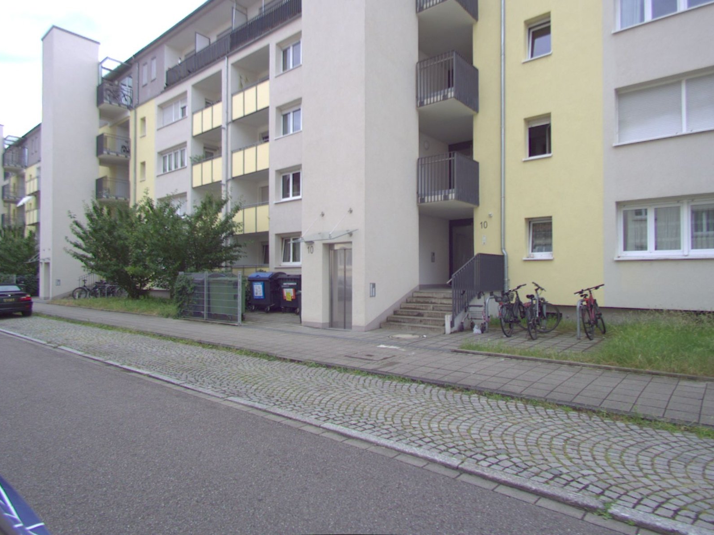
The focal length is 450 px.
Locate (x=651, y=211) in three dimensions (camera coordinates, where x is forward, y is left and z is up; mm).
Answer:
(10951, -7182, 1324)

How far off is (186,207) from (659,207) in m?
21.6

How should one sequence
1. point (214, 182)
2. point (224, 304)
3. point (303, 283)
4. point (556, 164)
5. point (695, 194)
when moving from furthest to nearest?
point (214, 182)
point (303, 283)
point (224, 304)
point (556, 164)
point (695, 194)

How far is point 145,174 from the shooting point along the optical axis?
27.6m

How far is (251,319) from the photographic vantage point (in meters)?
14.4

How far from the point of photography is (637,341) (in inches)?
298

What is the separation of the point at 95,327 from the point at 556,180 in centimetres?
1432

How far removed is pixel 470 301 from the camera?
11.1 m

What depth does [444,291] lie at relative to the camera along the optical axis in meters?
13.7

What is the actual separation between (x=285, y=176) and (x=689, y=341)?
52.1 feet

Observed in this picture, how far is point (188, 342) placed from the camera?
10.4m

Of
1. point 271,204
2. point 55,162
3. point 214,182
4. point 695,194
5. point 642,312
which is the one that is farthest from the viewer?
point 55,162

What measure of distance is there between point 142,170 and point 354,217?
22272mm

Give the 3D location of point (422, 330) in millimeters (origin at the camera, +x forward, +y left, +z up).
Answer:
(10694, -1564, -1473)

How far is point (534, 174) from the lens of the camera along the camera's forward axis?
12.4 meters

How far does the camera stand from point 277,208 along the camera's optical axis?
19.4 m

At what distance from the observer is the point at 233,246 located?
1896 cm

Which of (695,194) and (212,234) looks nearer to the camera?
(695,194)

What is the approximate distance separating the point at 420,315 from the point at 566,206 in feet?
15.8

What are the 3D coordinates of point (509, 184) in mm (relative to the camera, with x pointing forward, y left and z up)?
(12844, -4397, 2312)

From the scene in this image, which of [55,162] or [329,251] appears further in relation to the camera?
[55,162]

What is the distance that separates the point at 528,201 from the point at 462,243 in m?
5.39

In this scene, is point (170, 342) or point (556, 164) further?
point (556, 164)
